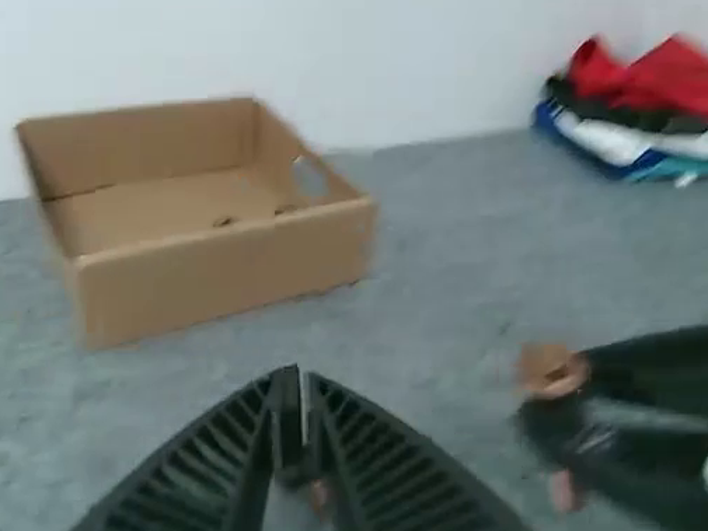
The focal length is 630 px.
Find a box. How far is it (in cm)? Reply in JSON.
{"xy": [191, 213], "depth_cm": 49.8}
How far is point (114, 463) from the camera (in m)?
0.31
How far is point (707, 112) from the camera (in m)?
0.63
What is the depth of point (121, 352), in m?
0.37
